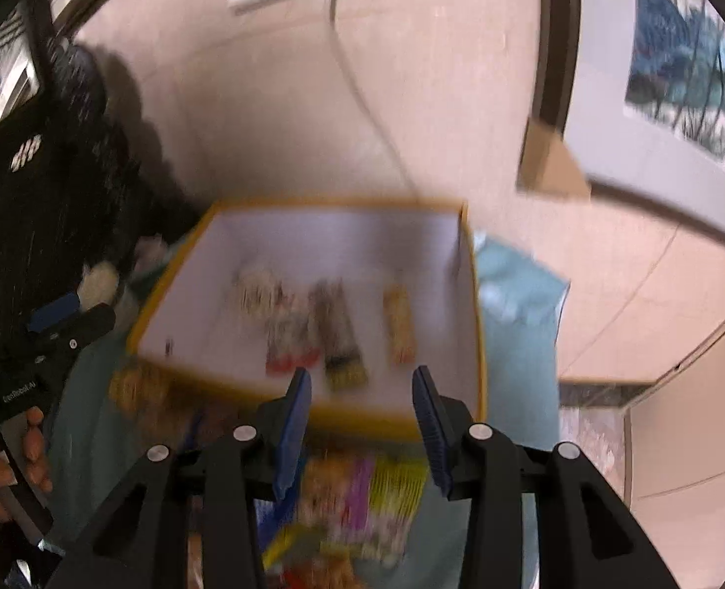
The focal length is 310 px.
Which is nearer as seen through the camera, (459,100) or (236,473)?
(236,473)

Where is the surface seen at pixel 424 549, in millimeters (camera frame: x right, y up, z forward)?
(58, -236, 204)

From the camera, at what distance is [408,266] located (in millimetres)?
391

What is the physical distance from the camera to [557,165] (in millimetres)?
256

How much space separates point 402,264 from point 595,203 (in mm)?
296

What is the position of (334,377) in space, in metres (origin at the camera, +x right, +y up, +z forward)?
(-0.030, -0.089, 0.316)

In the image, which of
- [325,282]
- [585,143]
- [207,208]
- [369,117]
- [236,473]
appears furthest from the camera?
[207,208]

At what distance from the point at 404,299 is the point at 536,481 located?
0.308 meters

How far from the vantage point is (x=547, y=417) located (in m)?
0.264

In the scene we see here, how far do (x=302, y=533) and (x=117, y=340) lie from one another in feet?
1.366

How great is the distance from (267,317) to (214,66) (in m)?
0.347

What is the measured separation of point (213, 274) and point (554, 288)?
1.493 feet

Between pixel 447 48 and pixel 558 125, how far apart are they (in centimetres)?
13.9

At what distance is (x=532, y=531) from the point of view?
0.627 ft

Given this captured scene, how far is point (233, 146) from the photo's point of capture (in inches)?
15.26

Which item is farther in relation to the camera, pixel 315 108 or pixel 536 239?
pixel 536 239

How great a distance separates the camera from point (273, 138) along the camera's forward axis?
36.9cm

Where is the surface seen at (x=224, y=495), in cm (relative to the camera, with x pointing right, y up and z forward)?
(-3.1, -4.4, 5.1)

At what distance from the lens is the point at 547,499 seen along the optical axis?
5.4 cm

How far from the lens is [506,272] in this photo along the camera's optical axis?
1.199 feet

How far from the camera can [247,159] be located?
0.404 metres

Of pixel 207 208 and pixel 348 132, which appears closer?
pixel 348 132

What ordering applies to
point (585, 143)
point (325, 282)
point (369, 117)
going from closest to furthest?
point (585, 143) < point (369, 117) < point (325, 282)
